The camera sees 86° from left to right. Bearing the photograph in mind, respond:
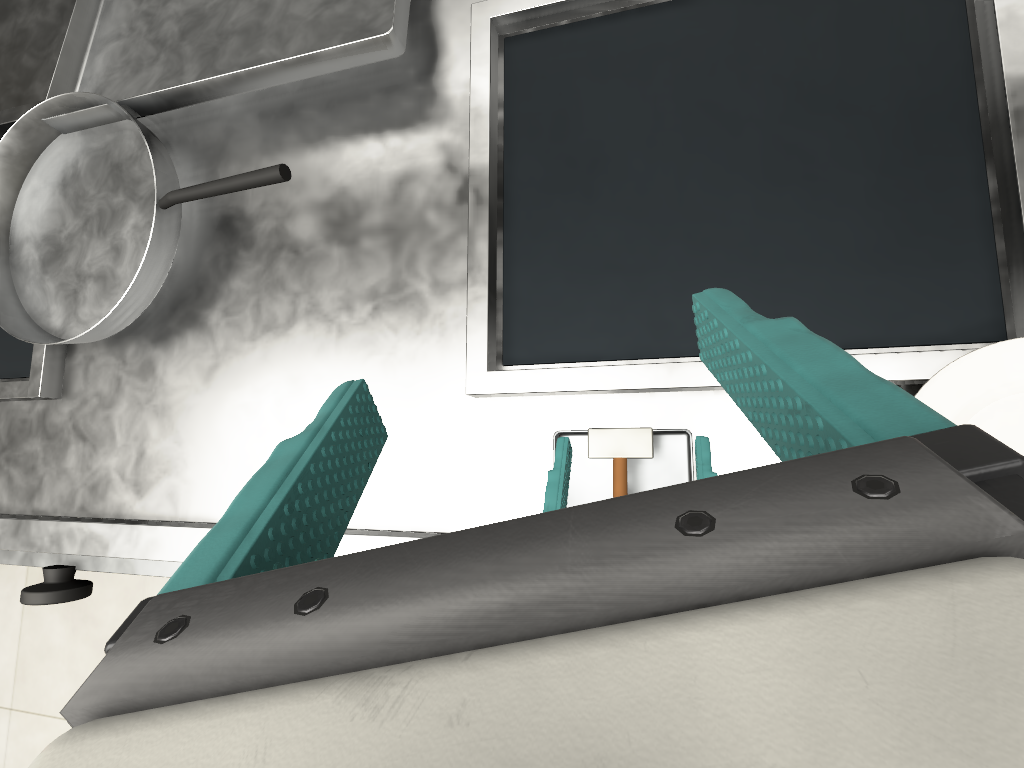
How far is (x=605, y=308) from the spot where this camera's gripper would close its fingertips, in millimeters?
515

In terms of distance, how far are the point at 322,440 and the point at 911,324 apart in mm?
650

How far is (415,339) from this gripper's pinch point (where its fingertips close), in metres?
0.593

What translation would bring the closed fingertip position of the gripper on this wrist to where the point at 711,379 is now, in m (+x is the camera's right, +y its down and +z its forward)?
(0.215, 0.000, 0.423)

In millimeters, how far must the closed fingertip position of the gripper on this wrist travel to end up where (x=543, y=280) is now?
540

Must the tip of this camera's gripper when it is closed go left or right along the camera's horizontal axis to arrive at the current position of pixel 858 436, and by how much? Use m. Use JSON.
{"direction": "right", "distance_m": 0.050}

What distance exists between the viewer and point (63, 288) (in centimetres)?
90.9

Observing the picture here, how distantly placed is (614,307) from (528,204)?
0.185m

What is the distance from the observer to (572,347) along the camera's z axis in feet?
2.251

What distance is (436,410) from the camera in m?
0.736

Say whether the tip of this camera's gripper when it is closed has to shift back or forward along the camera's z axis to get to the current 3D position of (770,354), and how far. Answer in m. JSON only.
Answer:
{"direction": "back", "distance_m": 0.062}

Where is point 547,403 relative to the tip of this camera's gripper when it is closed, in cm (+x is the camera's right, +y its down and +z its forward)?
(3.9, 3.0, 50.8)

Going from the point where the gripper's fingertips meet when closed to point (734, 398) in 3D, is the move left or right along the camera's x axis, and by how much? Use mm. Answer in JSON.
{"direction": "right", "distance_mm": 56}

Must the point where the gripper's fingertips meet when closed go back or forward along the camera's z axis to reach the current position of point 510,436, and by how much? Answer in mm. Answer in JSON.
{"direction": "forward", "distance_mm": 516}

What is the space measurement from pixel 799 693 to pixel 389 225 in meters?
0.818

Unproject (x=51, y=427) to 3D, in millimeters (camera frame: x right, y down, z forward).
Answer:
(-785, 74, 935)

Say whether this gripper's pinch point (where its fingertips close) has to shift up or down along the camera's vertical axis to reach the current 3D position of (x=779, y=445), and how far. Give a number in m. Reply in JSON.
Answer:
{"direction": "down", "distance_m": 0.019}

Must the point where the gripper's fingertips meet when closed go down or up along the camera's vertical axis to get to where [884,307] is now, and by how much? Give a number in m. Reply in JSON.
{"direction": "up", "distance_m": 0.078}

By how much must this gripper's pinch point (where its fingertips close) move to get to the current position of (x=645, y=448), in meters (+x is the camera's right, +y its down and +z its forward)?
(0.145, 0.078, 0.437)

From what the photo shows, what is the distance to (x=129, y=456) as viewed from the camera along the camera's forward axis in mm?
878
